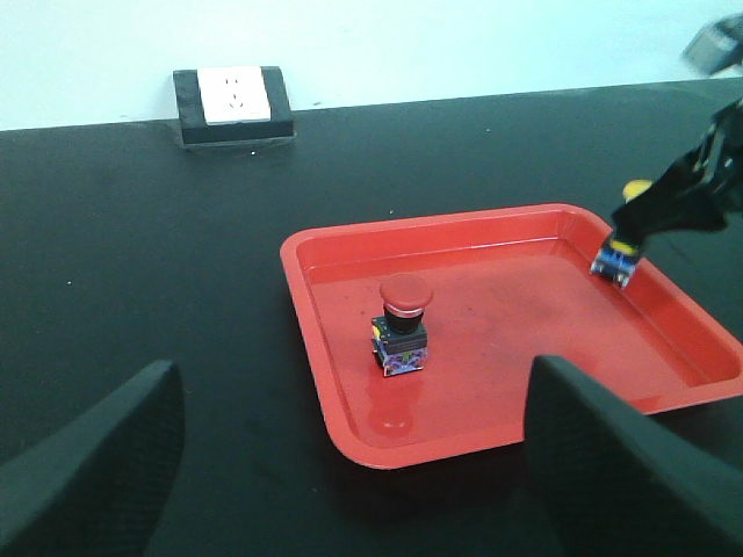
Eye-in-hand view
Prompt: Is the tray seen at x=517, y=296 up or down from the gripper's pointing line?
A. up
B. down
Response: B

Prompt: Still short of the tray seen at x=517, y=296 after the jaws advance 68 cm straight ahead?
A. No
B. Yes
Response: A

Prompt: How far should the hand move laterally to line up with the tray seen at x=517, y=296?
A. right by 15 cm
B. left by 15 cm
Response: A

